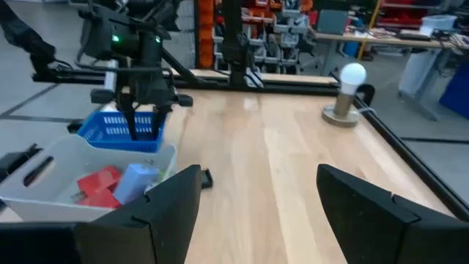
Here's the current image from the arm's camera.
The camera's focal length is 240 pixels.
The fingertips would come level with the red block at (103, 180) after a forward move of 233 millimetres.
The side-to-side move that centers the gripper on the red block at (103, 180) is 224 millimetres left.
